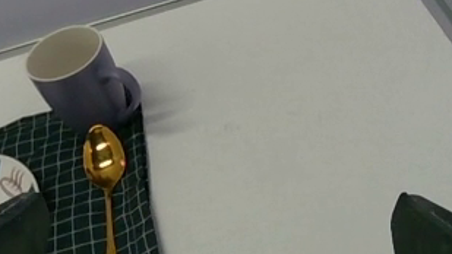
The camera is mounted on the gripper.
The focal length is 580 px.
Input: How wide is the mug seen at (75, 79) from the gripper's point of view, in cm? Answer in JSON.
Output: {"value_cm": 7.6}
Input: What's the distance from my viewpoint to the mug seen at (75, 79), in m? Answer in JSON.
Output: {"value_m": 0.526}
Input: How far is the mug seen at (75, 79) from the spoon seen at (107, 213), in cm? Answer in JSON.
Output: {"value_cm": 12.8}
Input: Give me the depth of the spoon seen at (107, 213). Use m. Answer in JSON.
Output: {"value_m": 0.537}
